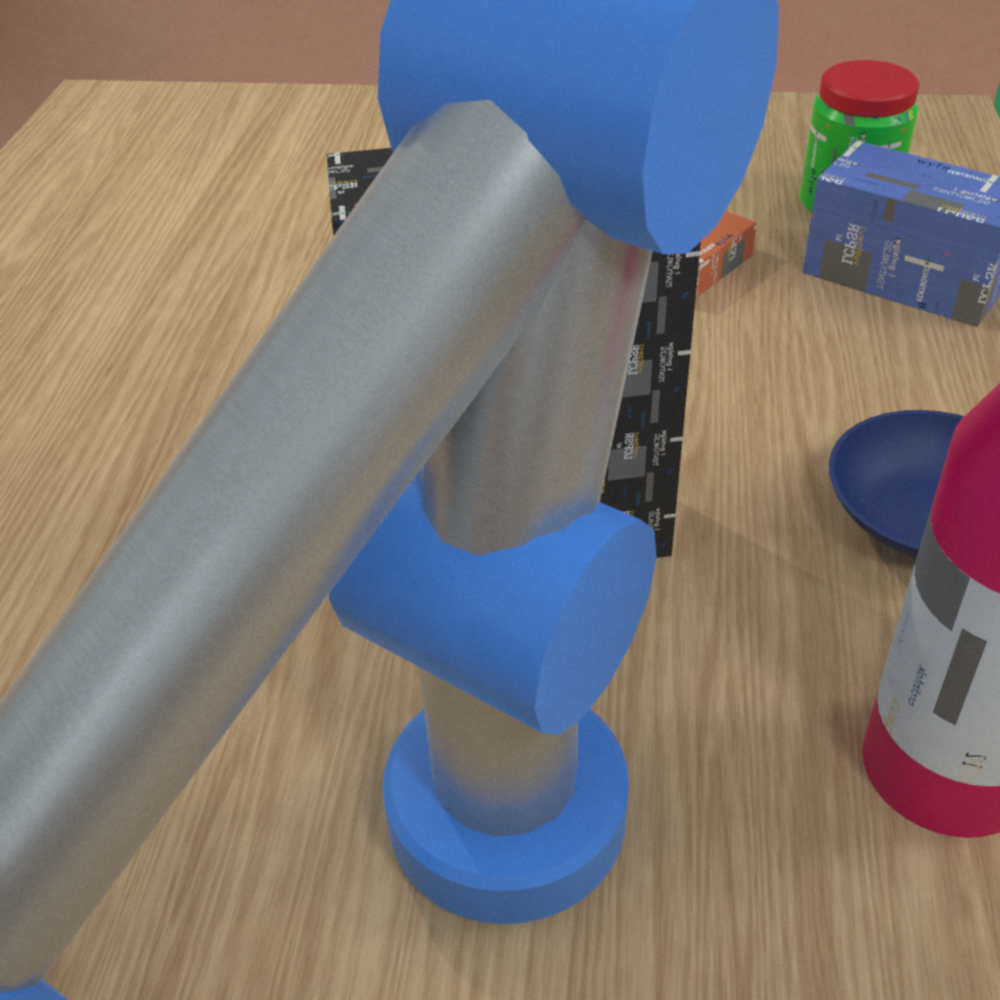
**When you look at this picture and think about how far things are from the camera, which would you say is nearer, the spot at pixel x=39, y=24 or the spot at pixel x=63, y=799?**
The spot at pixel x=63, y=799.

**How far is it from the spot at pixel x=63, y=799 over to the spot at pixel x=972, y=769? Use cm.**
35.2 cm.

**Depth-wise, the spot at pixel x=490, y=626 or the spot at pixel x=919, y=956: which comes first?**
The spot at pixel x=490, y=626.

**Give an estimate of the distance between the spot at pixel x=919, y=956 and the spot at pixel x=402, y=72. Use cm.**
39.3 cm.

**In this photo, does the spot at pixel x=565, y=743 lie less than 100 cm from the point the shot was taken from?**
Yep.

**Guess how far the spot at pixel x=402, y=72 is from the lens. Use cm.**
33.5 cm.

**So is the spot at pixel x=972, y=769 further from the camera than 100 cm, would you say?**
Nope.

